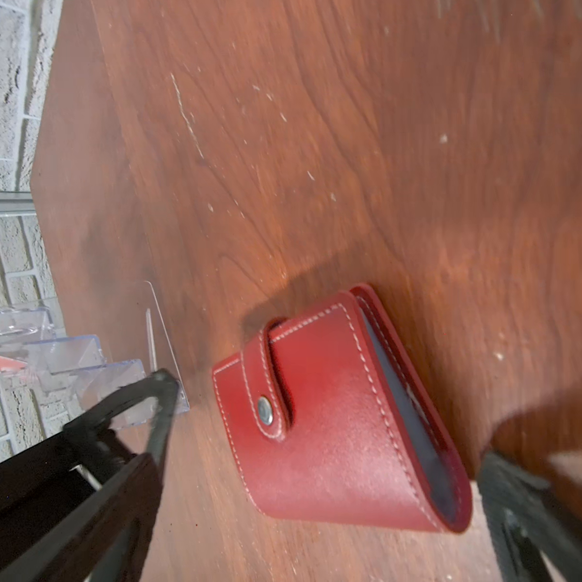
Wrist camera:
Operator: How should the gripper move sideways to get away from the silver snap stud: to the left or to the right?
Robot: right
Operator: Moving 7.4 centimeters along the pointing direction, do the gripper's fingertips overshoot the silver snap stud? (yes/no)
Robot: yes
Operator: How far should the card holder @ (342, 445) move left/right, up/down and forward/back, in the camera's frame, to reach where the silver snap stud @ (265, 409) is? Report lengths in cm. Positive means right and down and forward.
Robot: [-2.8, -0.3, +2.2]
